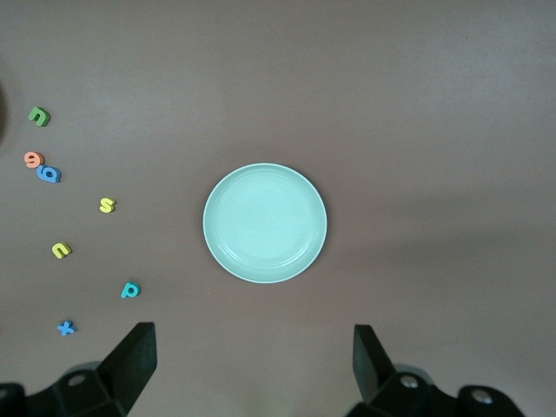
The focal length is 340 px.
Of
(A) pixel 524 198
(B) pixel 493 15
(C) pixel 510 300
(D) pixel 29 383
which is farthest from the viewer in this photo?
(D) pixel 29 383

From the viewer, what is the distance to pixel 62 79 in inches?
20.62

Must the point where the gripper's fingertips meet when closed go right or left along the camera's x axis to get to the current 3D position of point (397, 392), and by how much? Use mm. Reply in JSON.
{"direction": "right", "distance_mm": 46}

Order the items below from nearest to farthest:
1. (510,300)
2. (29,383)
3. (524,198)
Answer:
1. (524,198)
2. (510,300)
3. (29,383)

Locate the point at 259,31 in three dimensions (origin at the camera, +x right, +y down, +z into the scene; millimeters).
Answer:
(-31, -268, 503)

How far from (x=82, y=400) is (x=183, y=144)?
0.482 metres

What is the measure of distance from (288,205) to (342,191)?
0.091m

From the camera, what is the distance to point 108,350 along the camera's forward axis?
62.1cm

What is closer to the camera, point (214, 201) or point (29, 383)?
point (214, 201)

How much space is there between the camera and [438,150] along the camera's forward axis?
0.533 meters

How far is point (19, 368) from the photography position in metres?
0.633

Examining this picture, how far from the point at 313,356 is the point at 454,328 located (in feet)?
0.846

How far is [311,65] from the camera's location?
511 mm

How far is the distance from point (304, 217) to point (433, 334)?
318 mm

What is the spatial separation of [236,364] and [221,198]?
0.314 metres

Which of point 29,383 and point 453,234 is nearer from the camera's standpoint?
point 453,234

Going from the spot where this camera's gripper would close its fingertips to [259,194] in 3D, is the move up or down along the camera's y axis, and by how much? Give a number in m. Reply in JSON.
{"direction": "up", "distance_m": 0.085}

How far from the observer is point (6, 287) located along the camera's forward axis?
1.967 ft

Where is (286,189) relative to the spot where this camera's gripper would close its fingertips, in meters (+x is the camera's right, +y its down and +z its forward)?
(0.021, -0.092, 0.381)

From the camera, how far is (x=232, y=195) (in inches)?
21.55

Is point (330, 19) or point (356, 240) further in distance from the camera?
point (356, 240)

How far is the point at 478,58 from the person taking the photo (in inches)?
19.84

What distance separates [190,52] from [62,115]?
23.3 centimetres

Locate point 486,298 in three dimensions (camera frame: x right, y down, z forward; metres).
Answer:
(0.360, 0.155, 0.582)

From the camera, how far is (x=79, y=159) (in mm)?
549

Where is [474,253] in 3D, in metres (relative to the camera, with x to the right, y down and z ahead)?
(0.330, 0.074, 0.566)

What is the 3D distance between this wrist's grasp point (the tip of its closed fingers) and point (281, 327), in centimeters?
46.4
